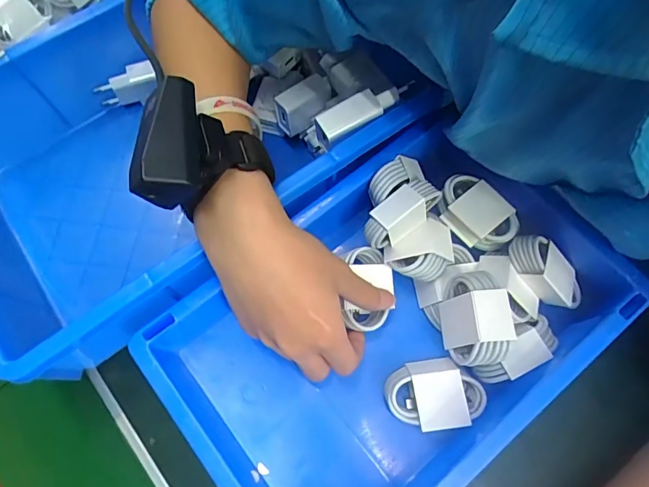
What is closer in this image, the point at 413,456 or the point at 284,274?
the point at 284,274

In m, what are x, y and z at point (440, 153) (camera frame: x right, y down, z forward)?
(0.098, -0.076, 0.379)

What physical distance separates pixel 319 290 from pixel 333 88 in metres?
0.198

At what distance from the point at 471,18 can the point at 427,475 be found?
288mm

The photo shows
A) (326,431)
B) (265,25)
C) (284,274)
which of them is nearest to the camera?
(284,274)

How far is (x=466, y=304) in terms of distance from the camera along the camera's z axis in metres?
0.322

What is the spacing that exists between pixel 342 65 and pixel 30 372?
0.315 meters

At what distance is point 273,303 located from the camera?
275mm

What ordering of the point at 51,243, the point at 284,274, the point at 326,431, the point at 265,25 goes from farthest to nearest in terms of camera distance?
the point at 51,243 > the point at 326,431 > the point at 265,25 > the point at 284,274

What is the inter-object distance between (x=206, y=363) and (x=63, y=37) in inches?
11.16

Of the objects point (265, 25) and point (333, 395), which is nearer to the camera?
point (265, 25)

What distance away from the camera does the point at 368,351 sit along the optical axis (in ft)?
1.162

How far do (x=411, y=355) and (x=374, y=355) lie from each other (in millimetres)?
29

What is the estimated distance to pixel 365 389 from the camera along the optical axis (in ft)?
1.130

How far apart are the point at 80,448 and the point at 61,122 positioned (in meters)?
0.292

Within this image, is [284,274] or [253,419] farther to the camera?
[253,419]

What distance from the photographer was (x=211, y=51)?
1.062ft

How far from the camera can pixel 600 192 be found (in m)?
0.268

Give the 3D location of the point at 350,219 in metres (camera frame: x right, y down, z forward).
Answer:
(0.022, -0.020, 0.388)

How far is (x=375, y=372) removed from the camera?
348 millimetres

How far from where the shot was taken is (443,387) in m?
0.324

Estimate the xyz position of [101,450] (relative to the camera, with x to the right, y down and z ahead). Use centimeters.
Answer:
(-19.1, 17.8, 38.7)

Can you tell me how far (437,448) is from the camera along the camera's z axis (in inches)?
12.54
